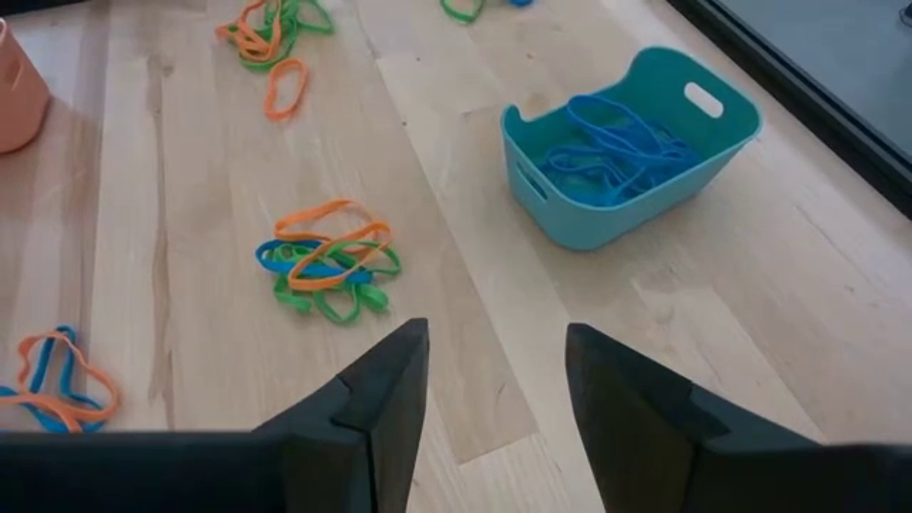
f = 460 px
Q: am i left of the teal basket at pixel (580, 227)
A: Yes.
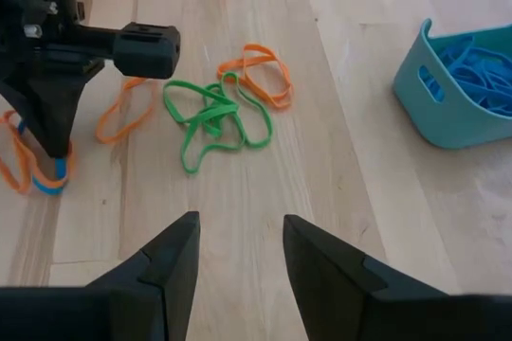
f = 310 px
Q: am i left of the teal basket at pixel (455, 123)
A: Yes.
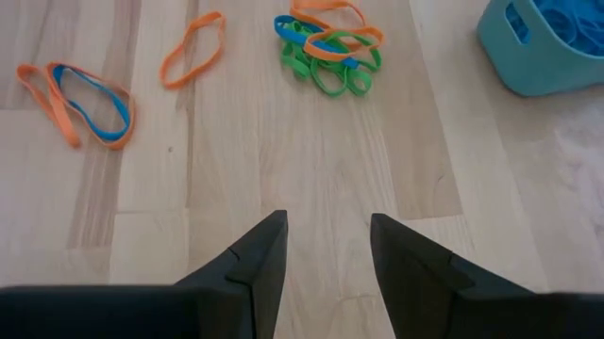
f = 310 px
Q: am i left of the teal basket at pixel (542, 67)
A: Yes.
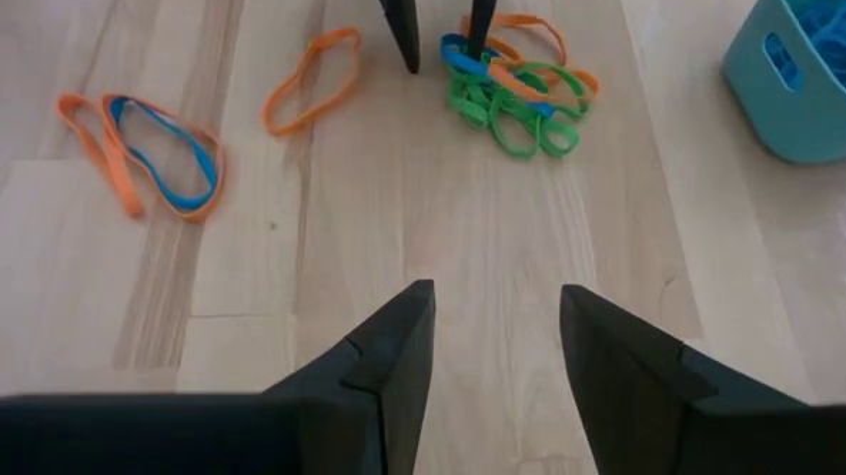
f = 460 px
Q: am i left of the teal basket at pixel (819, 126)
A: Yes.
